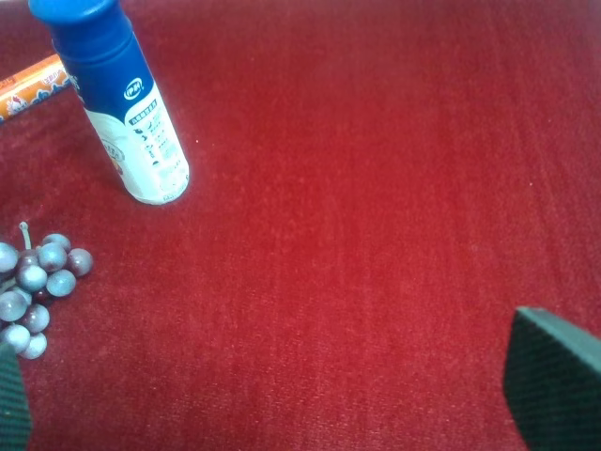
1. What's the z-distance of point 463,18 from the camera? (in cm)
Around 55.7 cm.
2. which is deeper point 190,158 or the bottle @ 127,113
The more distant is point 190,158.
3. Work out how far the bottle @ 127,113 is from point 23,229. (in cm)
They're about 13.1 cm apart.
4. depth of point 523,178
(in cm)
The depth is 45.2 cm.
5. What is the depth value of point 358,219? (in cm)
That's 43.8 cm.
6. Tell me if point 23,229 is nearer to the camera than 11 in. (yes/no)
no
